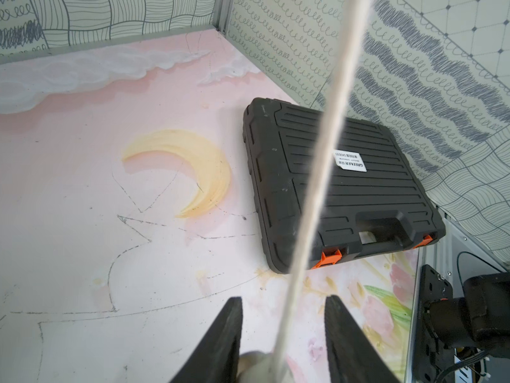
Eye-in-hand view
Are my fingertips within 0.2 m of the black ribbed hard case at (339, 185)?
nope
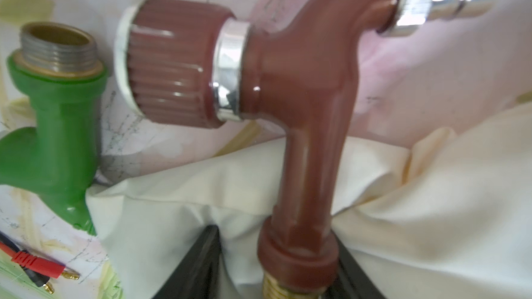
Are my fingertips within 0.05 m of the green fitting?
nope
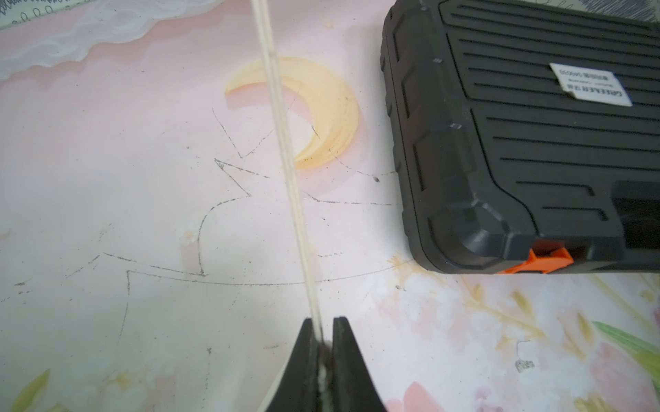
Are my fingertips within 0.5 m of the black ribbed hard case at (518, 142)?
yep
